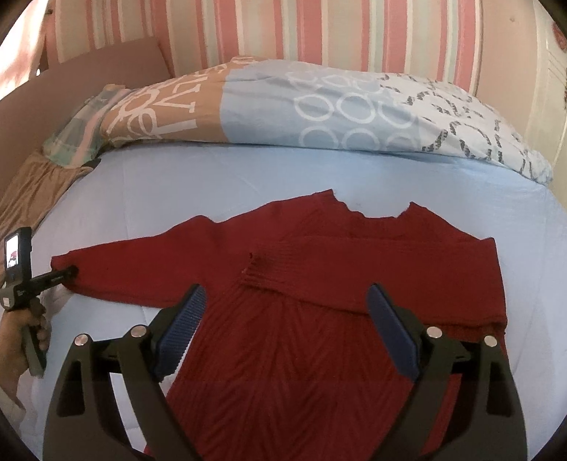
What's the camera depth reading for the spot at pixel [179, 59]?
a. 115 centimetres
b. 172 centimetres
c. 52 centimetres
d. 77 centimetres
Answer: a
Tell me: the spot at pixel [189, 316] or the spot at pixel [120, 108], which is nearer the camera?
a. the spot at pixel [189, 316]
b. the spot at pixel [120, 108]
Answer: a
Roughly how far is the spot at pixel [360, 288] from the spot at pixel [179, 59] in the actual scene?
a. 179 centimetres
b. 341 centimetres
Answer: a
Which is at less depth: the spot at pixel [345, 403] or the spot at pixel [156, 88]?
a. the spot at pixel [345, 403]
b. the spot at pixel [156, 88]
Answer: a
